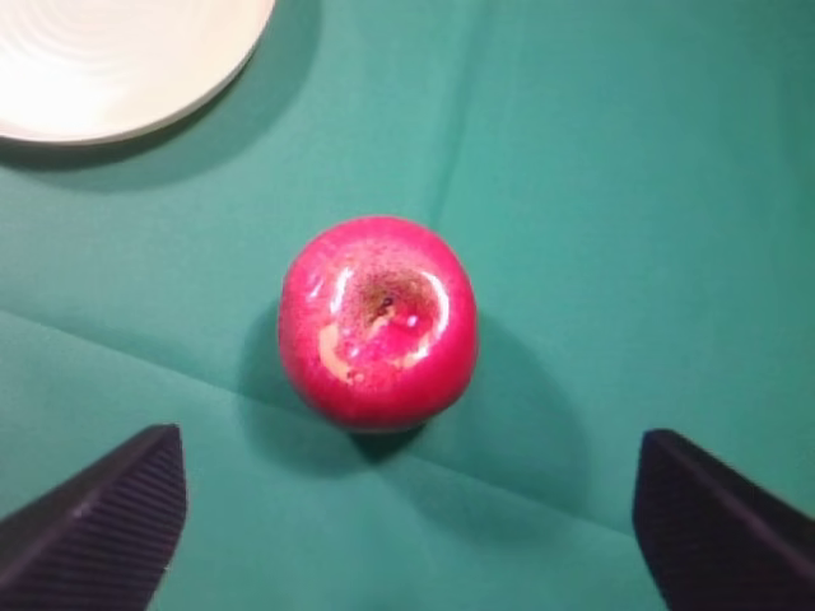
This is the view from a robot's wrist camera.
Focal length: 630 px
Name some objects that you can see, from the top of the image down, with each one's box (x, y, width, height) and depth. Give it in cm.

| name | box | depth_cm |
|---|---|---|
| white plate | [0, 0, 275, 144] | 29.7 |
| red apple | [278, 216, 200, 216] | 20.7 |

